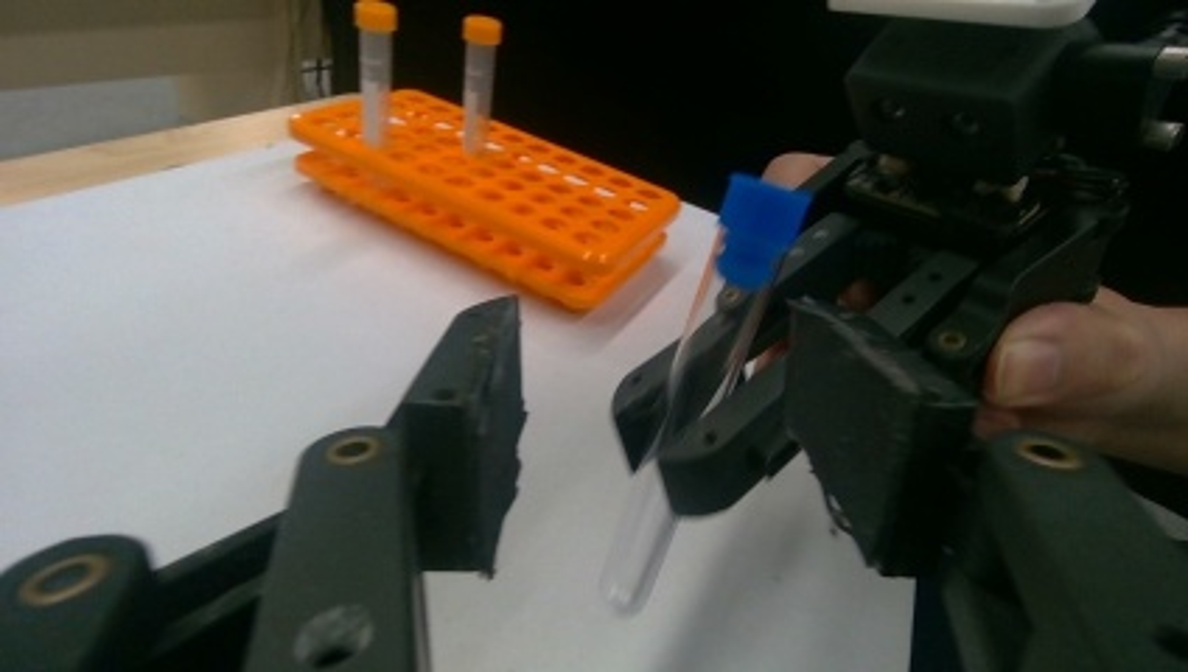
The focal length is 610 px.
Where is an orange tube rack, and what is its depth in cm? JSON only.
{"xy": [530, 208], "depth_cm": 36.0}
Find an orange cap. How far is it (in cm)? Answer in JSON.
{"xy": [488, 32], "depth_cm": 35.1}
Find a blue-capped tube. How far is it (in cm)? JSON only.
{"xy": [766, 208], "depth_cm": 11.5}
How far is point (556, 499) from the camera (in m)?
0.257
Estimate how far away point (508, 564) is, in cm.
22.9
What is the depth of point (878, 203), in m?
0.175
